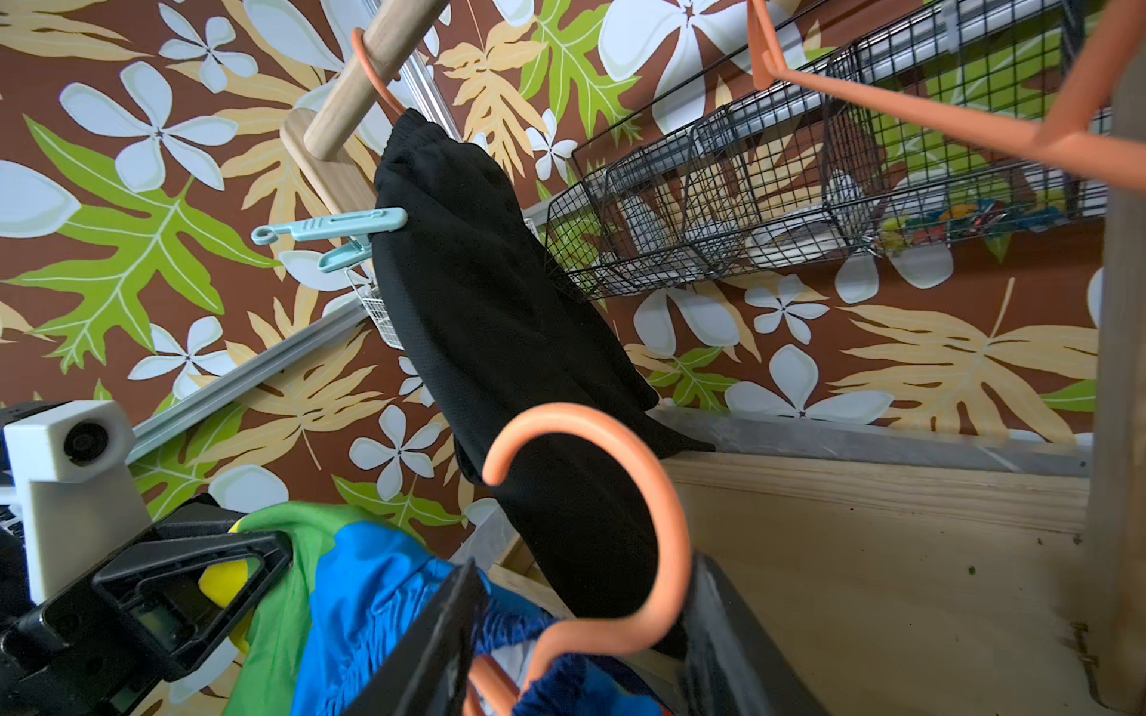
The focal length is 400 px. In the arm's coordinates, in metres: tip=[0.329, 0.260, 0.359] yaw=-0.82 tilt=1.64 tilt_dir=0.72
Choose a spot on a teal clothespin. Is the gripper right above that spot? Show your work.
Teal clothespin: at (356, 225)
Spot straight below the gripper: (608, 618)
Gap right in the picture ≈ -0.081 m
Gap up in the picture ≈ 0.151 m
Picture right, in the arm's axes = (cos(yaw), sin(yaw)) = (cos(-0.82), sin(-0.82)) = (0.682, -0.731)
Picture up, in the arm's axes = (-sin(yaw), cos(yaw)) = (0.731, 0.682)
Move = gap right × picture right + gap up × picture up = -0.081 × (0.682, -0.731) + 0.151 × (0.731, 0.682) = (0.055, 0.162) m
Goal = tip + move = (0.329, 0.260) + (0.055, 0.162) = (0.384, 0.422) m
Length of the move = √(0.055² + 0.162²) = 0.171 m
Lined up (within 0.02 m)? 0.171 ≥ 0.02, so no
